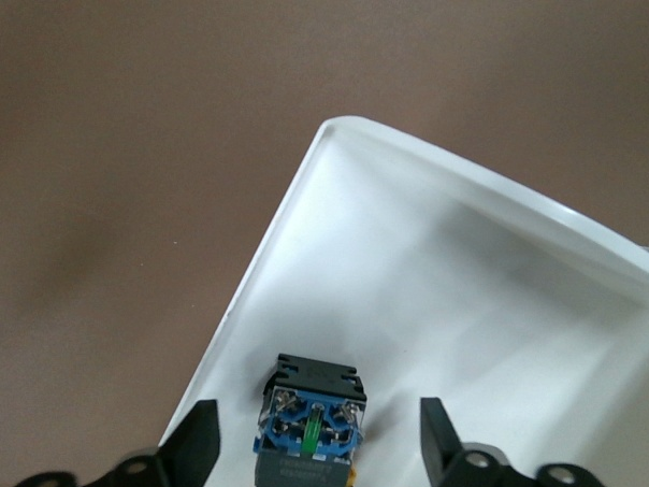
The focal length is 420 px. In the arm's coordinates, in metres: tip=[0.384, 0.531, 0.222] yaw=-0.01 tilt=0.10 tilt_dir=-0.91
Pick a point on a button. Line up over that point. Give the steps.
Button: pixel (309, 425)
Spot straight below the gripper: (319, 411)
Gap right in the picture ≈ -0.003 m
Gap up in the picture ≈ -0.001 m
Picture right, in the arm's axes = (cos(yaw), sin(yaw)) = (cos(-0.01), sin(-0.01)) = (1.000, -0.010)
Picture up, in the arm's axes = (-sin(yaw), cos(yaw)) = (0.010, 1.000)
Move = gap right * picture right + gap up * picture up = -0.003 * (1.000, -0.010) + (-0.001) * (0.010, 1.000) = (-0.003, -0.001) m
Goal = tip + move = (0.384, 0.531) + (-0.003, -0.001) = (0.381, 0.530) m
Distance to move = sqrt((-0.003)^2 + (-0.001)^2) = 0.003 m
Lined up already (within 0.02 m)? 0.003 < 0.02, so yes
